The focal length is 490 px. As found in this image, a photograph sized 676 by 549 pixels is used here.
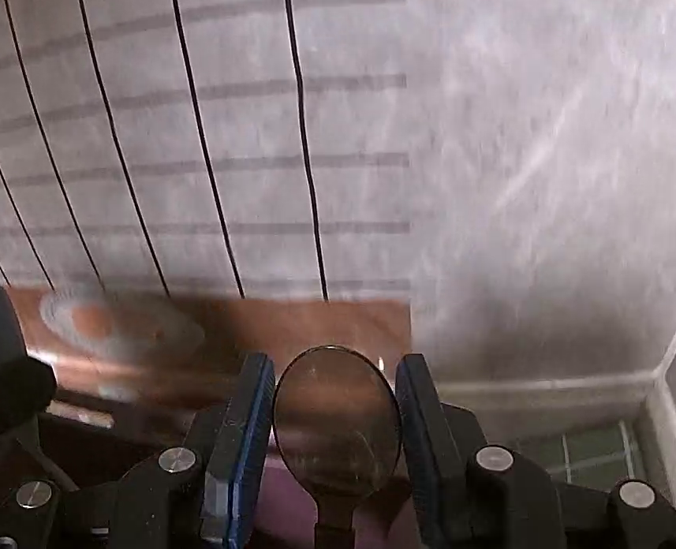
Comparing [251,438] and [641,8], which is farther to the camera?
[641,8]

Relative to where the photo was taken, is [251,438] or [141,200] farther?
[141,200]

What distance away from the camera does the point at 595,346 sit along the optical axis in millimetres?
223

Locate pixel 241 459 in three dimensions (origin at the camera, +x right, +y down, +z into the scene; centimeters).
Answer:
(-1.7, 3.3, 8.1)

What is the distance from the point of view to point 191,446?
0.084m

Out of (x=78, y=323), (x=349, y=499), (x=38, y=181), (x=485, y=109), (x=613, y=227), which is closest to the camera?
(x=349, y=499)

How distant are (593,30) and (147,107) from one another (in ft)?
0.548

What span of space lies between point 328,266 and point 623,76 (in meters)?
0.143

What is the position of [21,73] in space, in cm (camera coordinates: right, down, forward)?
(-13.8, -8.4, 16.4)

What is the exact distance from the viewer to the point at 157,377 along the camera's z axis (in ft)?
0.905

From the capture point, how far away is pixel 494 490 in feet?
0.235

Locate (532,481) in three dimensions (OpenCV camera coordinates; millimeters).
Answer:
(32, 35, 71)

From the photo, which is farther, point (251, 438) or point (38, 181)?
point (38, 181)

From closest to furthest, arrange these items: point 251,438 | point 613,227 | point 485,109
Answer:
point 251,438 → point 485,109 → point 613,227

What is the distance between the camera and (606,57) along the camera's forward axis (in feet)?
0.449

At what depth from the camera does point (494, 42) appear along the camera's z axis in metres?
0.141

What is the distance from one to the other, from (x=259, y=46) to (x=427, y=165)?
7.4 cm

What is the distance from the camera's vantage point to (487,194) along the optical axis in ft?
0.586

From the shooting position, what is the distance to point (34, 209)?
0.694 ft

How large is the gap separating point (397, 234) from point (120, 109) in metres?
0.124

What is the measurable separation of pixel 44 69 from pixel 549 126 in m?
0.202

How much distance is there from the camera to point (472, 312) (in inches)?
8.55

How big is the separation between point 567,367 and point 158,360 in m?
0.229
